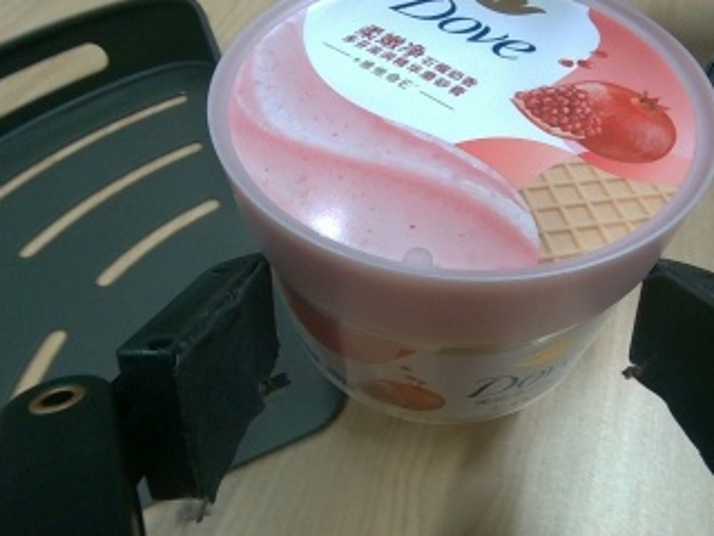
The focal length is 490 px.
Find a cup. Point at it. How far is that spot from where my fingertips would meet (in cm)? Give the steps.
Where the fingertips would meet: pixel (451, 300), depth ~ 11.4 cm
Cup: pixel (467, 144), depth ~ 7.5 cm
Forward = object depth - fingertip depth = 7.5 - 11.4 = -3.9 cm
Right of the fingertips ~ -0.1 cm
Down from the fingertips ~ -2.7 cm
Distance = sqrt(forward**2 + right**2 + down**2) = sqrt((-3.9)**2 + (-0.1)**2 + (-2.7)**2) = 4.7 cm
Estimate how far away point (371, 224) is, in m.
0.068
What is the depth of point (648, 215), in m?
0.068
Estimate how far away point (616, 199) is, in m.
0.069
